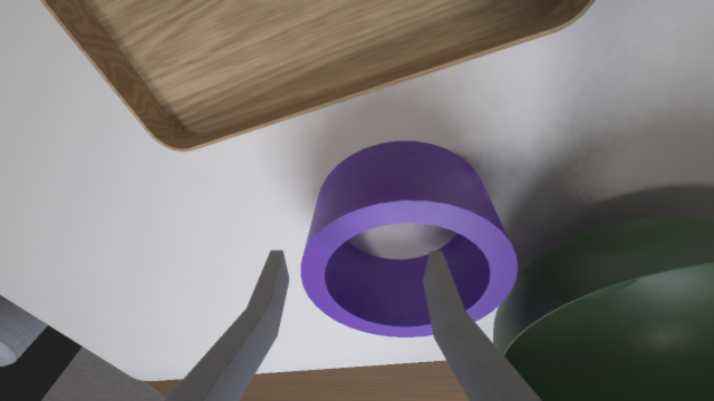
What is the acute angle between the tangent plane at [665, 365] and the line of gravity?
around 20°
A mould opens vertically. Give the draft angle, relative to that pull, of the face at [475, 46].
around 1°
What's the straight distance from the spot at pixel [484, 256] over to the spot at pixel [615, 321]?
around 14.9 centimeters
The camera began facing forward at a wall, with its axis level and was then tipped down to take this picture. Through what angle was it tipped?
around 52°
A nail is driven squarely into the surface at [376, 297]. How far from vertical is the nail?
around 90°
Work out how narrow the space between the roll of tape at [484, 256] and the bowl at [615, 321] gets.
around 0.9 centimeters
